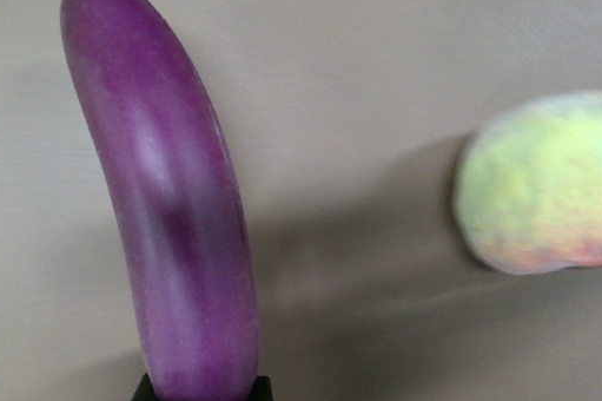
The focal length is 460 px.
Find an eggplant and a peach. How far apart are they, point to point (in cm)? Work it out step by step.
Eggplant: pixel (172, 212), depth ≈ 12.4 cm
Peach: pixel (536, 183), depth ≈ 15.7 cm
Difference in the image plane ≈ 12.2 cm
Depth difference = 15.7 - 12.4 = 3.3 cm
Distance = sqrt(difference in the image plane^2 + depth difference^2) = sqrt(12.2^2 + 3.3^2) = 12.6 cm
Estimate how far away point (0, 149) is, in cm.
19.9
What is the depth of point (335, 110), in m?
0.205
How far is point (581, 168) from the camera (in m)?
0.146
